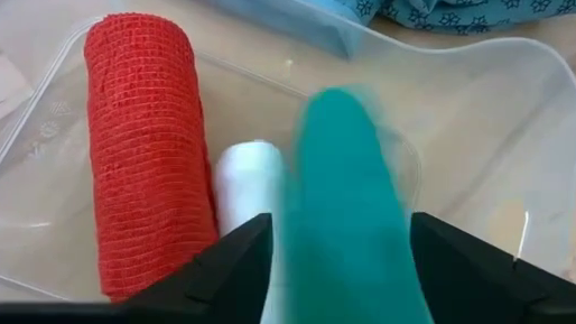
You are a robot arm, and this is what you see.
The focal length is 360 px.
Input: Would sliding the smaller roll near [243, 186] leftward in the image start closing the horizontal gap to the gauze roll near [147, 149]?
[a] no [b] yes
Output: b
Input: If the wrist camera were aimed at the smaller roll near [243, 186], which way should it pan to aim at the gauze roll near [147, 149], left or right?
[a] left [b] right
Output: a
